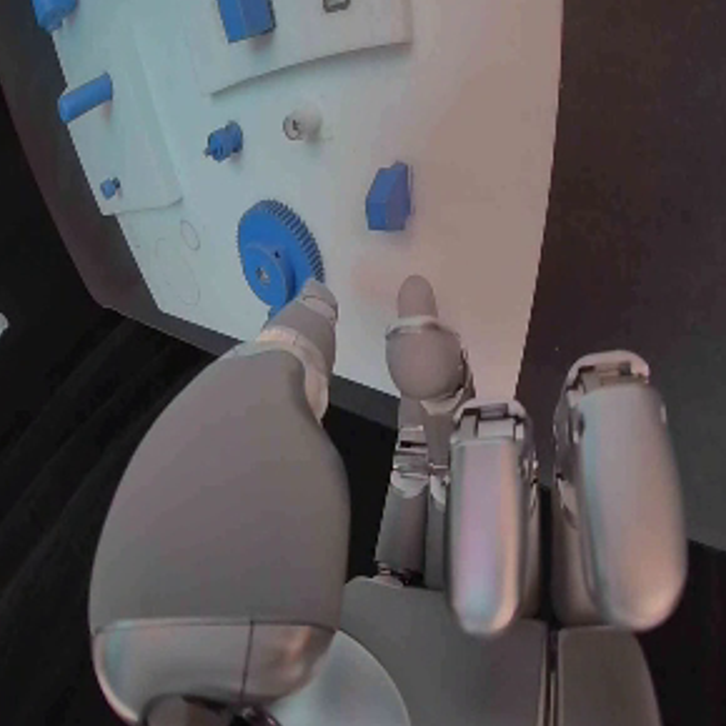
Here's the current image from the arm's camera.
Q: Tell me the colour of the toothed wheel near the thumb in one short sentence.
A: The toothed wheel is blue.
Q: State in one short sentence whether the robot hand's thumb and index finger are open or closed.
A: The thumb and index finger are open, with a gap between them.
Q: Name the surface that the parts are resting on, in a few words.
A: A white tabletop
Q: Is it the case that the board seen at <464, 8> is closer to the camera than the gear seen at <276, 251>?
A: yes
